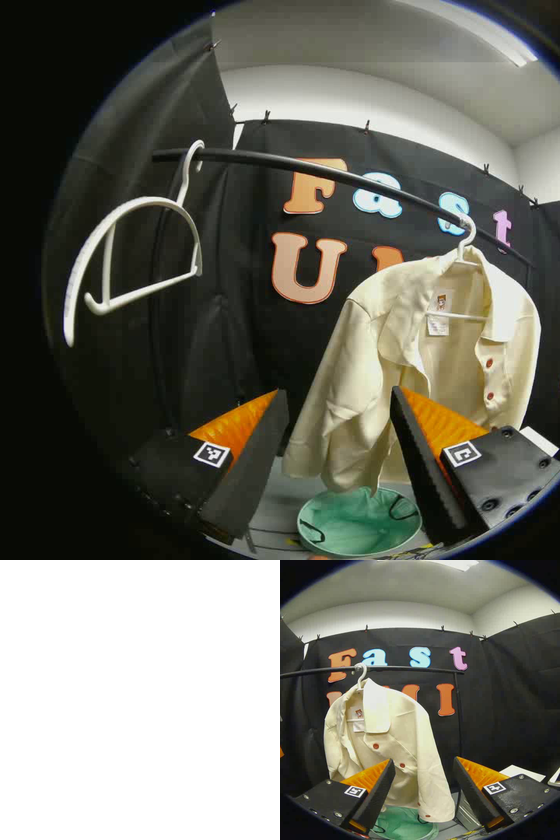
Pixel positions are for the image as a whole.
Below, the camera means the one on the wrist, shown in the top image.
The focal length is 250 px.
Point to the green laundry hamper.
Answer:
(359, 527)

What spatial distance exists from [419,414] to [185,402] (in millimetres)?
1090

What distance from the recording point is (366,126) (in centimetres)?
96.0

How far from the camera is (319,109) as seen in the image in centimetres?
102.3

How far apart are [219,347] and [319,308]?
0.489m

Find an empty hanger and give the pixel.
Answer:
(134, 257)

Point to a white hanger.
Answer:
(464, 240)

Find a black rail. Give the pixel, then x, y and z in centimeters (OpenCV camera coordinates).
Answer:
(309, 167), at (2.5, -13.9, 24.4)

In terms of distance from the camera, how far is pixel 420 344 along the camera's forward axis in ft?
1.028

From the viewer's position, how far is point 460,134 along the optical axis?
906mm

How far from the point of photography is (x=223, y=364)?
1.054 meters

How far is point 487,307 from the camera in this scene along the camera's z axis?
28.7cm

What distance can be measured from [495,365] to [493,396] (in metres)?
0.064

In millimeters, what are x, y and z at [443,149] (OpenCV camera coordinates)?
(811, -815, 937)

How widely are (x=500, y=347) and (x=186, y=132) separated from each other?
3.762 ft

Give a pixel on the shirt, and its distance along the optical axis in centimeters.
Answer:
[421,366], 28.7 centimeters

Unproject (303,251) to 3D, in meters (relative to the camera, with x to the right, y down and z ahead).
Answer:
(0.091, -0.127, 0.969)

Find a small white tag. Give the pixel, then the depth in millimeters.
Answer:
[438, 328], 315 millimeters

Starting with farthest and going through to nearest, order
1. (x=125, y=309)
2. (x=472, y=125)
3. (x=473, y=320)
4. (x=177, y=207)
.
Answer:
(x=472, y=125), (x=125, y=309), (x=473, y=320), (x=177, y=207)

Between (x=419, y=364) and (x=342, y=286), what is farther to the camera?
(x=342, y=286)

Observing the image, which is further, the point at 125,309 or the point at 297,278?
the point at 297,278

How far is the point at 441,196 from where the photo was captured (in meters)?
0.860

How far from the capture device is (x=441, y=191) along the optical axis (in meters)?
0.862
